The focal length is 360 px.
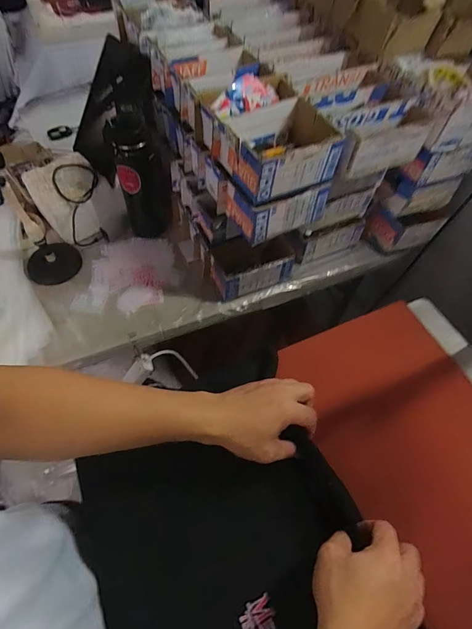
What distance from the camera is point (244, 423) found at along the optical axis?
0.378m

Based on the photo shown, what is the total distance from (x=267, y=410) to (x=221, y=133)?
42.0cm

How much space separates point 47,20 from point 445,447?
5.396 ft

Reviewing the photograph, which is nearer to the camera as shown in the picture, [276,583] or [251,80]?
[276,583]

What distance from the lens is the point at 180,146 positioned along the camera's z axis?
706 mm

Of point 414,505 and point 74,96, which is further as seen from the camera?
point 74,96

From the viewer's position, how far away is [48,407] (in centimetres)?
33.3

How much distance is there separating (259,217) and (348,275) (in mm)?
361

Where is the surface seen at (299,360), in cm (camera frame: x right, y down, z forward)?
(9.5, 7.0, 53.8)

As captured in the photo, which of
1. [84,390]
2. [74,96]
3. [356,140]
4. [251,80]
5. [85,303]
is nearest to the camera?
[84,390]

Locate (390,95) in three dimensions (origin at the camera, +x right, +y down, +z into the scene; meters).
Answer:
(0.274, -0.387, 0.630)

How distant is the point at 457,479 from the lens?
44.5 cm

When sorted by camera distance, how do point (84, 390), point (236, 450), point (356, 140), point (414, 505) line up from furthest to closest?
point (356, 140) > point (414, 505) > point (236, 450) > point (84, 390)

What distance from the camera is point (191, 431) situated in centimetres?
37.2

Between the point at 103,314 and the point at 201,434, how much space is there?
44.9cm

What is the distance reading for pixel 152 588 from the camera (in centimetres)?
41.2

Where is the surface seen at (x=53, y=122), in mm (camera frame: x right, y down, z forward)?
(-614, -645, 1199)

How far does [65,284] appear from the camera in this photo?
782mm

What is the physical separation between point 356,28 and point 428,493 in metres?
0.794

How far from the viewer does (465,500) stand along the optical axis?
43.1 cm

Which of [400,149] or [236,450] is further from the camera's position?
[400,149]

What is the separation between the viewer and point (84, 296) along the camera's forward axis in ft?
2.490

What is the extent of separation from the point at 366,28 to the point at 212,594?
93.6 centimetres
